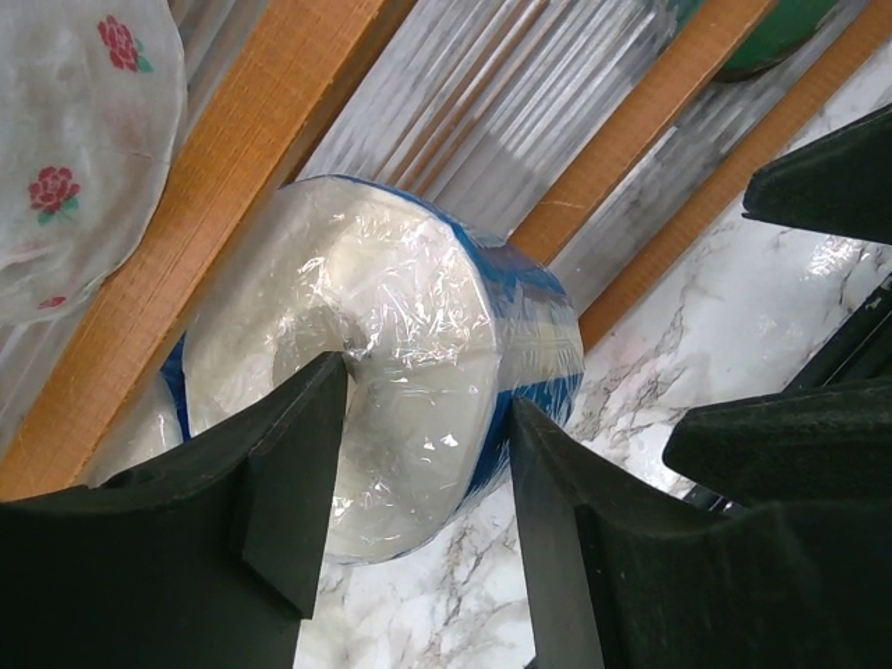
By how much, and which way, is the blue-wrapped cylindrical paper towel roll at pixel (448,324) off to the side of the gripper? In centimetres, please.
Probably 0.6 cm right.
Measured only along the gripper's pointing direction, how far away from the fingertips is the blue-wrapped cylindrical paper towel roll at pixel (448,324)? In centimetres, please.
0.7 cm more.
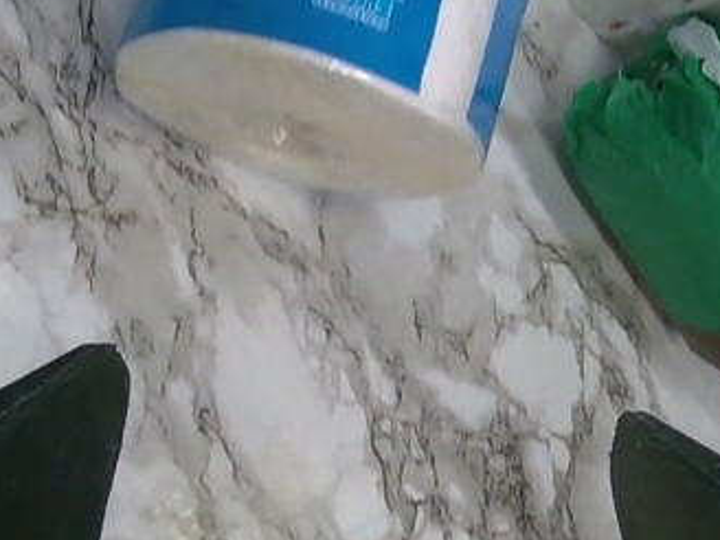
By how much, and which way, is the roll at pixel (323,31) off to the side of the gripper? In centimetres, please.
Probably 0.9 cm left.
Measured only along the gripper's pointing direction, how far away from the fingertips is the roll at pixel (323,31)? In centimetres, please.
10.3 cm more.
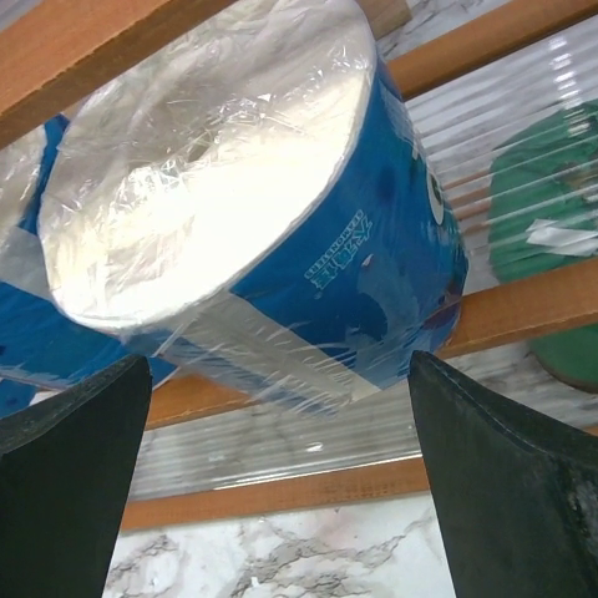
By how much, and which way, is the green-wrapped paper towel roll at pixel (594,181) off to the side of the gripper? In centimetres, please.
Probably 12.2 cm right.
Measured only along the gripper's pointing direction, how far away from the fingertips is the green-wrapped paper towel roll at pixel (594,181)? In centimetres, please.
7.5 cm more.
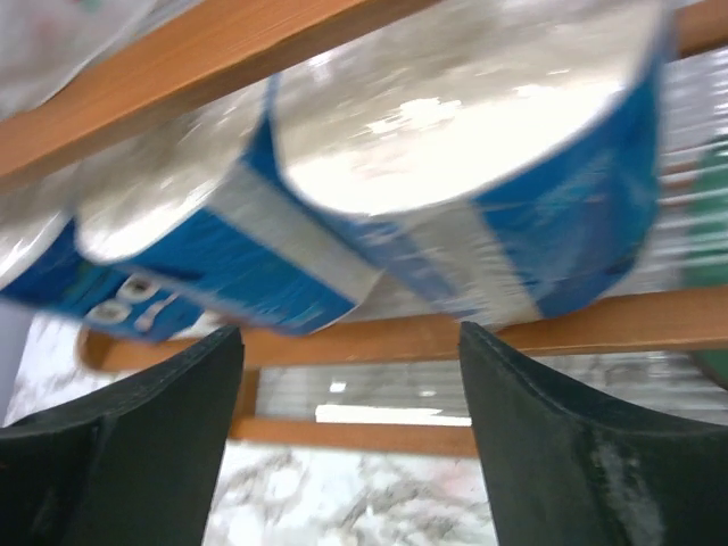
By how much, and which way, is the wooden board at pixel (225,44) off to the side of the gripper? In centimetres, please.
Probably 2.5 cm left.
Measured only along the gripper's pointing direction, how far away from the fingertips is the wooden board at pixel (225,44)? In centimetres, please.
2.3 cm more.
